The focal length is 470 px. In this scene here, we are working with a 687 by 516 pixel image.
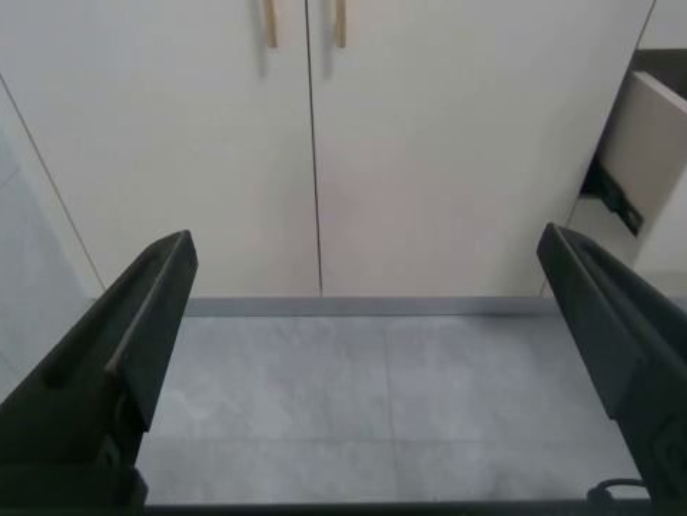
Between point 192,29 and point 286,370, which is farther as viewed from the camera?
point 286,370

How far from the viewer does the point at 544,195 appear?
721 millimetres

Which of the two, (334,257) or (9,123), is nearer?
(9,123)

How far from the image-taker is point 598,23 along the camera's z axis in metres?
0.545

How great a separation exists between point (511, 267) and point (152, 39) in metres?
0.660

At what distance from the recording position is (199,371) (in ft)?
2.925

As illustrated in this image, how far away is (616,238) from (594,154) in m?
0.155

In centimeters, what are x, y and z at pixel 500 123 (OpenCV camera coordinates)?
(21.2, -18.2, 63.4)

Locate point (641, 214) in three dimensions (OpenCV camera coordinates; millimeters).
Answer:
(392, -57, 613)

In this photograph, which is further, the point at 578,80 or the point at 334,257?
the point at 334,257

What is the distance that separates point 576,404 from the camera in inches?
32.75

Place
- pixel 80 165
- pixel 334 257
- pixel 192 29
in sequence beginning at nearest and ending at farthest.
pixel 192 29, pixel 80 165, pixel 334 257

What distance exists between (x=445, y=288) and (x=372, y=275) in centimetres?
14.3

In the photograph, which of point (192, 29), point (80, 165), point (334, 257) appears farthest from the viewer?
point (334, 257)

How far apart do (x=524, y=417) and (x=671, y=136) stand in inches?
20.04

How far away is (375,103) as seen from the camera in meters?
0.610

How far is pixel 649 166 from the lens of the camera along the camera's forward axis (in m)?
0.585

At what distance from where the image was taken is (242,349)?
93.0 cm

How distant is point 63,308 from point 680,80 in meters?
0.971

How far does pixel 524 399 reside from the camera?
33.19 inches

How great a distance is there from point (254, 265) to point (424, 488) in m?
0.462

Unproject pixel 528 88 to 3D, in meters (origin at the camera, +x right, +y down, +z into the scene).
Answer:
(0.237, -0.218, 0.599)

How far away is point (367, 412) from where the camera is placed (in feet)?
2.736
